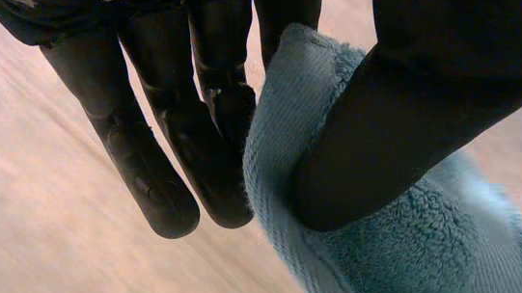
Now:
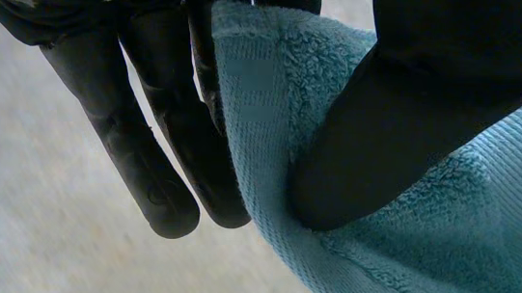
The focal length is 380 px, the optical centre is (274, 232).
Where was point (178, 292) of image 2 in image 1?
out of view
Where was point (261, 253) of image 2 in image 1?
[119, 255]
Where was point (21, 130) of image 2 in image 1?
out of view
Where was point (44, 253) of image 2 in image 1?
out of view
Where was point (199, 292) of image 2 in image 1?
out of view
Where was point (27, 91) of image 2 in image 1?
out of view
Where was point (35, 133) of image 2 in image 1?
out of view
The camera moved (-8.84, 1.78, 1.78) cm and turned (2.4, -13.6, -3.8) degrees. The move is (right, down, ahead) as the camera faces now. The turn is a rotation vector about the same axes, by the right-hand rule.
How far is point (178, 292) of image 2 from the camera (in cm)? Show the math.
Match in image 1: out of view, so can't triangulate
Depth by eye ≈ 67.4 cm
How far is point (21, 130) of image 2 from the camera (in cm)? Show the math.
Match in image 1: out of view, so can't triangulate
Depth by eye ≈ 76.0 cm
